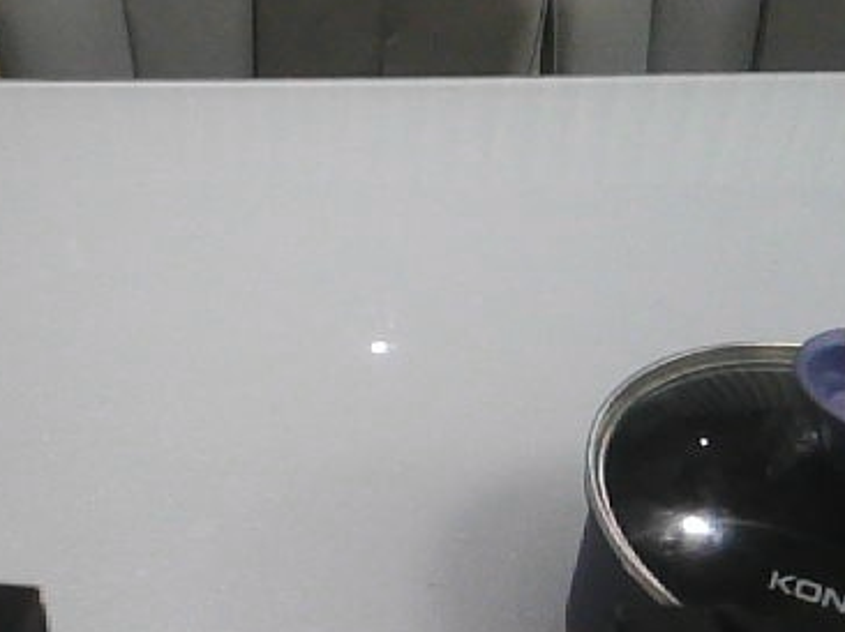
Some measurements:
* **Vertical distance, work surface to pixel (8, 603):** 271 mm
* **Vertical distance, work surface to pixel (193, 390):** 0 mm
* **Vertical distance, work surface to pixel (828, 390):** 138 mm
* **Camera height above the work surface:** 350 mm
